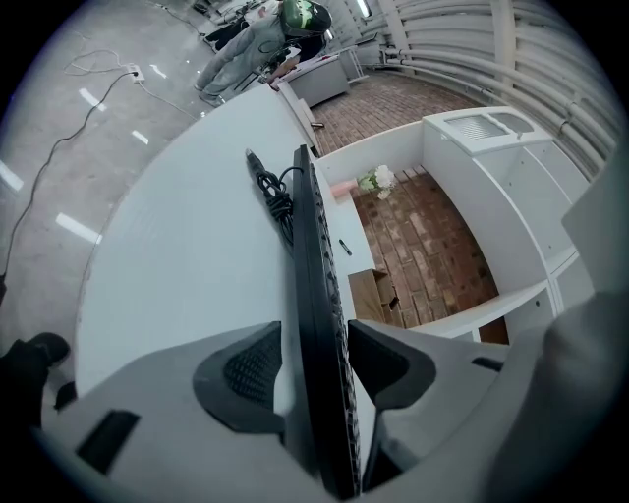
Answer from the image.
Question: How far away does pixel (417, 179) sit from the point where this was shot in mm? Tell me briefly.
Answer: Around 689 mm.

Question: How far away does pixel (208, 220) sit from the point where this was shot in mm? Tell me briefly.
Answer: Around 88 mm.

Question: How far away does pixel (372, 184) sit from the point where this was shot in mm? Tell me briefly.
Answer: Around 595 mm.

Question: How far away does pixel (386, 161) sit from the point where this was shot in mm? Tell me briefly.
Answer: Around 620 mm.

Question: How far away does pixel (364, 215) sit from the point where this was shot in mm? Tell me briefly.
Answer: Around 758 mm.

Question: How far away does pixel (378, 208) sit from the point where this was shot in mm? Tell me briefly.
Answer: Around 733 mm.

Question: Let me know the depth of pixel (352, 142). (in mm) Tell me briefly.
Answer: 1060 mm, roughly.

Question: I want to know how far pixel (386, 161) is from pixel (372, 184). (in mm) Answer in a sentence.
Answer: The distance is about 173 mm.

